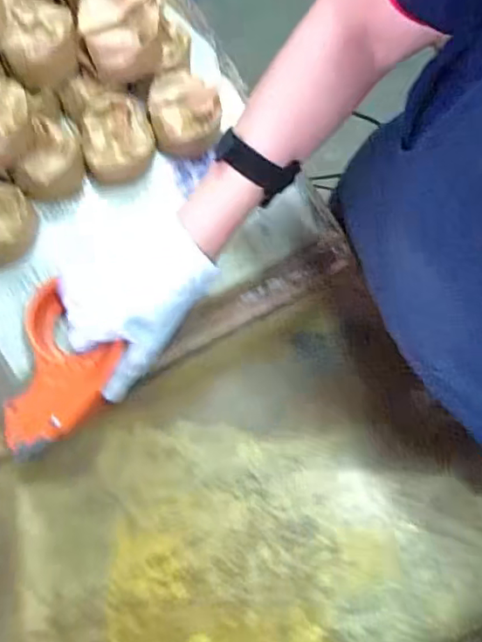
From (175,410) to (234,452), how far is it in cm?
6.5

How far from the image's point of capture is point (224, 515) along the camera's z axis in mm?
501

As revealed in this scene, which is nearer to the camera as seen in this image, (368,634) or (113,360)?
(113,360)

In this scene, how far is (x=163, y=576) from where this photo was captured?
0.494m

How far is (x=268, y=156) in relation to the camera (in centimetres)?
38.4

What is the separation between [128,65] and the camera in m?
0.463

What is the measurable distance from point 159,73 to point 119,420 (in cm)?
34.4

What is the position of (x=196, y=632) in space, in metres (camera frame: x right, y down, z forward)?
(-0.041, 0.248, 0.491)

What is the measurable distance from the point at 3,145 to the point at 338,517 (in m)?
0.447

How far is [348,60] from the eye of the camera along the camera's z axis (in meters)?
0.341

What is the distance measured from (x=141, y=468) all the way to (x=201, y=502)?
2.40 inches

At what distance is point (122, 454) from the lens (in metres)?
0.503

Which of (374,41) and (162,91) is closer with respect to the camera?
(374,41)

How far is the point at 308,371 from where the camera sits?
0.530 metres

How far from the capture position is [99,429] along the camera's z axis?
0.503 meters

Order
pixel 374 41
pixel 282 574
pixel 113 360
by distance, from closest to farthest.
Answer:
pixel 374 41 → pixel 113 360 → pixel 282 574

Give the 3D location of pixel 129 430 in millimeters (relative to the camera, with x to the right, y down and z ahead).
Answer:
(-106, 93, 505)

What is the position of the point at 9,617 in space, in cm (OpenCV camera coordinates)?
(-19.3, 23.3, 47.1)

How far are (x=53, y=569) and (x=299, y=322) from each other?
306mm

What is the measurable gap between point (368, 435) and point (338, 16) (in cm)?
37.0

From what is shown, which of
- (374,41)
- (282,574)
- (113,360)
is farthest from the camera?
(282,574)

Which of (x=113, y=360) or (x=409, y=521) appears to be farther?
(x=409, y=521)

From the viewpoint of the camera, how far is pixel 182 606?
19.38 inches
